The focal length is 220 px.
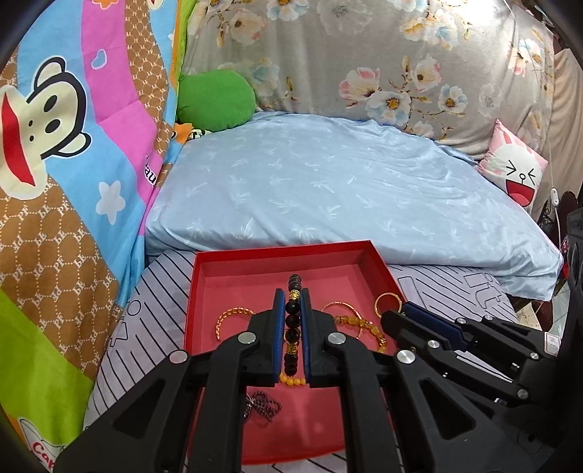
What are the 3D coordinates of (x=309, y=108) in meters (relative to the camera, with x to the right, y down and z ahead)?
(0.084, -0.581, 0.900)

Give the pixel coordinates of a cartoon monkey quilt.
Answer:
(55,182)

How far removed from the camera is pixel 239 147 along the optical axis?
595mm

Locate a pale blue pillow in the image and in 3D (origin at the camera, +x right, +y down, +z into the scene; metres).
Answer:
[328, 189], at (0.075, -0.094, 0.438)

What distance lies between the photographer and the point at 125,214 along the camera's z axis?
275 millimetres

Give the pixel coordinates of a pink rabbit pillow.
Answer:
[514,171]

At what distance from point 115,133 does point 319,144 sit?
1.848ft

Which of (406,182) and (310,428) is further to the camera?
(406,182)

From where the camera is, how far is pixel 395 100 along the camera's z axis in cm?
80.9

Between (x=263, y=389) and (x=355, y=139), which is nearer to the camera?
(x=263, y=389)

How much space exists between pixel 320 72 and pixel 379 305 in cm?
92.3

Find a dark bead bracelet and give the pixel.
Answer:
[292, 323]

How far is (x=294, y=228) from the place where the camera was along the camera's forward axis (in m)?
0.334

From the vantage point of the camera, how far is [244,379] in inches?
2.61

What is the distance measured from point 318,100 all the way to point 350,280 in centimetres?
87.2

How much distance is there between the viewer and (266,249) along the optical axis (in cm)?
28.5

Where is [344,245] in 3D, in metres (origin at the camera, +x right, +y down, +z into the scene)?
(0.073, 0.011, 0.305)

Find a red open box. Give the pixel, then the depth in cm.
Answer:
[281, 252], 29.2 cm

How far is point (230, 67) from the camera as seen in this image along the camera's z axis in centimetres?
75.2

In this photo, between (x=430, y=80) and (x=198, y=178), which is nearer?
(x=198, y=178)

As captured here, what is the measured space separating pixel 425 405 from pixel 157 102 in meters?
0.564

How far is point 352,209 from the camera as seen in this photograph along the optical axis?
15.49 inches

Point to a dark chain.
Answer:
(262, 404)
